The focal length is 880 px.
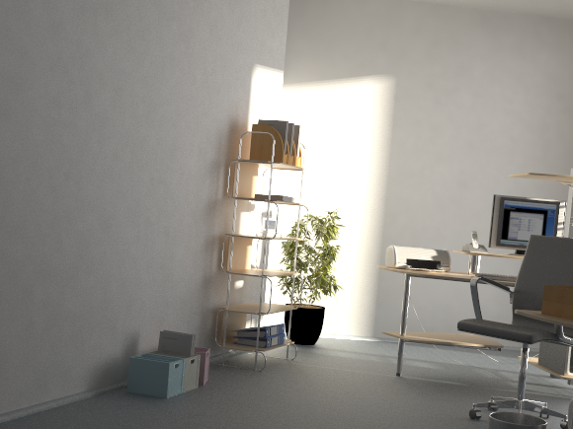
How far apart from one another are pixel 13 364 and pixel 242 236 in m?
2.05

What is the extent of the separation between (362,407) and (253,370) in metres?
1.11

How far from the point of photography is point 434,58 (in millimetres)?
7728

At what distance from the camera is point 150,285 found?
513cm

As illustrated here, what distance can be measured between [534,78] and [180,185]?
3899mm

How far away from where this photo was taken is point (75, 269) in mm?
4422

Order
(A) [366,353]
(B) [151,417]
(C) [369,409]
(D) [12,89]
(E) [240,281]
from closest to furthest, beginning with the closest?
(D) [12,89]
(B) [151,417]
(C) [369,409]
(E) [240,281]
(A) [366,353]

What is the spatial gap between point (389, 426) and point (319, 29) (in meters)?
4.18

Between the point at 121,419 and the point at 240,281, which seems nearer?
the point at 121,419

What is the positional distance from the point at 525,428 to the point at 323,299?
4640 millimetres

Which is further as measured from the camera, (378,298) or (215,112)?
(378,298)

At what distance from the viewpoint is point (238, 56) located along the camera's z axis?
237 inches

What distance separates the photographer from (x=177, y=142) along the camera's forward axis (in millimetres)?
5310

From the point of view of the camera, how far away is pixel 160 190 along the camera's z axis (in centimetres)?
516

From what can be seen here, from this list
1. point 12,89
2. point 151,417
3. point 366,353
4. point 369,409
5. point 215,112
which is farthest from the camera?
point 366,353

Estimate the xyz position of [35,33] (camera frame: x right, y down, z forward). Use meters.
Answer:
(-1.12, -0.81, 4.01)

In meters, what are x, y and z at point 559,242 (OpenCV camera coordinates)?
(1.58, 0.16, 5.01)

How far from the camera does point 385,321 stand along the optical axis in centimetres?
770

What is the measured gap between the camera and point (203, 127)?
5609 mm

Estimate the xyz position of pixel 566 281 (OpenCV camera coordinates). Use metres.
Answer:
(1.57, 0.38, 4.87)

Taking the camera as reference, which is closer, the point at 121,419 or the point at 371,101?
the point at 121,419

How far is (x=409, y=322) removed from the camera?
772 cm

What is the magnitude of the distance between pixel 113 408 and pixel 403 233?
12.9ft
